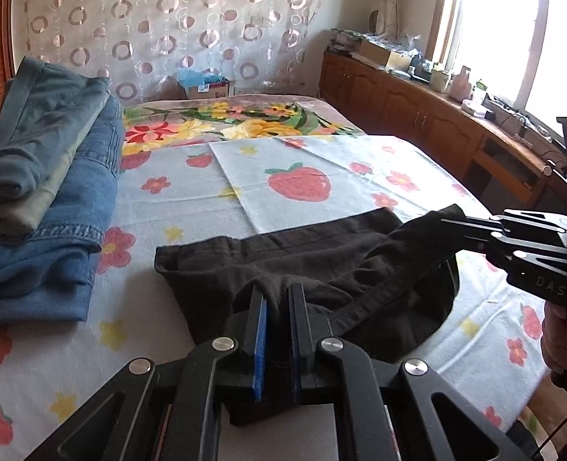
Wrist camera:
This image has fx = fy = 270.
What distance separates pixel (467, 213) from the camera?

approximately 32.9 cm

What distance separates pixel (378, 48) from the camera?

approximately 144.0 cm

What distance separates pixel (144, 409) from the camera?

approximately 5.1 cm

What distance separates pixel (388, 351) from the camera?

approximately 16.9 cm

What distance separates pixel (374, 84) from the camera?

approximately 153.1 cm

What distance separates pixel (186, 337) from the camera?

approximately 16.8 cm

